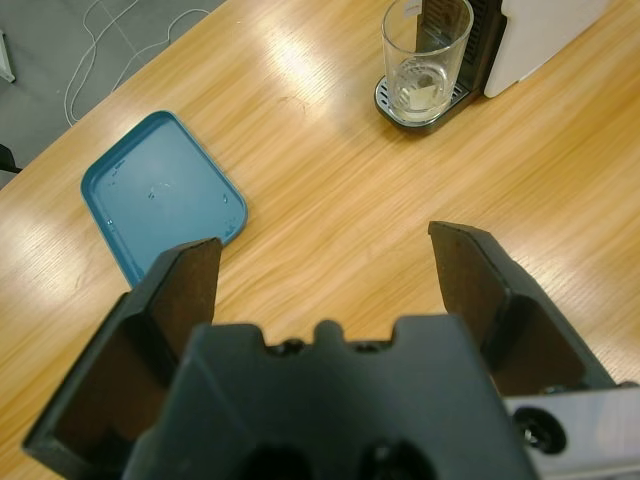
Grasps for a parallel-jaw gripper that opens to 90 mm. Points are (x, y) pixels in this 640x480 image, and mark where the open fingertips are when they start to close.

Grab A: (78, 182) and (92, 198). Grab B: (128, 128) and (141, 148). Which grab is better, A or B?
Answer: B

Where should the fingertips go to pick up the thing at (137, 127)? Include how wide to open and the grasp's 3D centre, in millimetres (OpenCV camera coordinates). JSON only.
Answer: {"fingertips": [[123, 131], [141, 148]], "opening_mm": 51, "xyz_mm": [-277, -170, 420]}

